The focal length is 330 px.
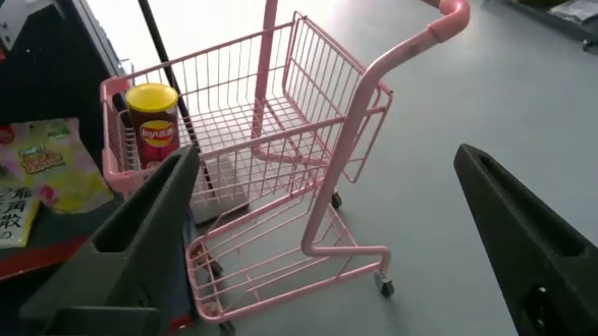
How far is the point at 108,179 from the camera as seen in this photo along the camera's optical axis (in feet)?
1.621

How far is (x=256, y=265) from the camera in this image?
3.733ft

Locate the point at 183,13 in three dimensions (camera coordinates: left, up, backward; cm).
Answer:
(95.0, 127.6, -276.3)

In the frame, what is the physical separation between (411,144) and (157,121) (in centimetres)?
136.5

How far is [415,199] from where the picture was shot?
139.9 cm

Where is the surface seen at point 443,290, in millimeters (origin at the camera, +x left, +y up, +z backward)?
(-492, -418, -1138)

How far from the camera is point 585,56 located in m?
2.175

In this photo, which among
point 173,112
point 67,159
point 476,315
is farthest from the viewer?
point 476,315

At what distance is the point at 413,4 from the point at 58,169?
3.014 metres

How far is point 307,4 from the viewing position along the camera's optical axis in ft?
9.609

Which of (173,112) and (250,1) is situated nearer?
(173,112)

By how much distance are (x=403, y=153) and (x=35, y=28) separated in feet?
4.548

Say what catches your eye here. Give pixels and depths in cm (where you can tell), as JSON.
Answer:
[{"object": "cart", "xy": [279, 136]}, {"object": "can", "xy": [157, 136], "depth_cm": 50.1}]

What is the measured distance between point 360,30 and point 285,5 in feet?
2.562

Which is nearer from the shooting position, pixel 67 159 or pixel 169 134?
pixel 169 134

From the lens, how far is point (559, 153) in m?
1.583

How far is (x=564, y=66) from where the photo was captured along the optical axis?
209.6 cm

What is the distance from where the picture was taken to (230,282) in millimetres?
1088
